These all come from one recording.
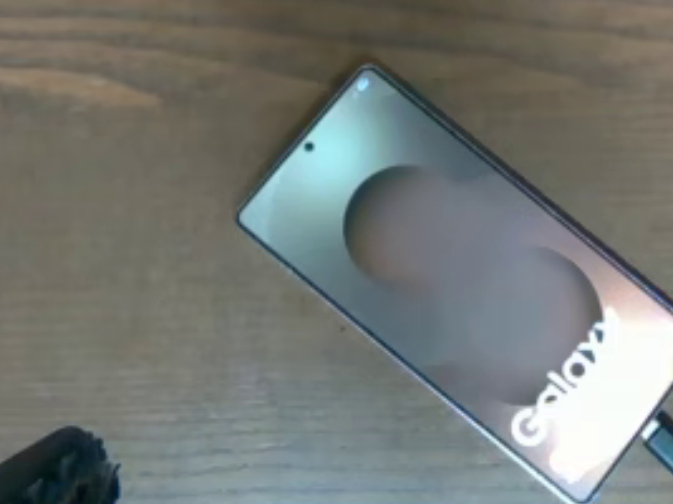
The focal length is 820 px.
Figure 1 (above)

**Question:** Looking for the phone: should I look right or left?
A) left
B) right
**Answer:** B

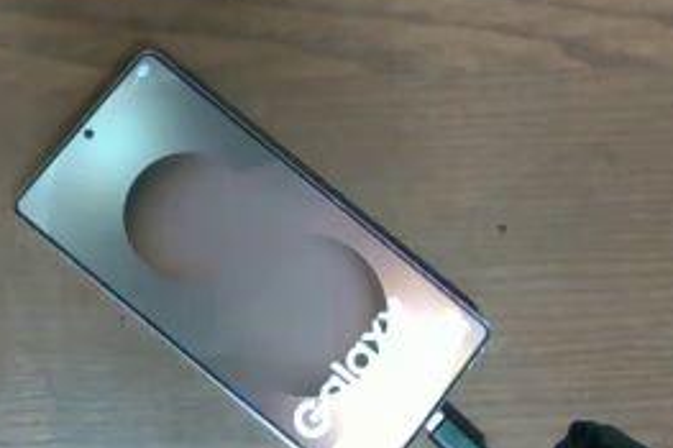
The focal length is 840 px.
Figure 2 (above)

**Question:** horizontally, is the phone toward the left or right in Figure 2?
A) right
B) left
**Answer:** B

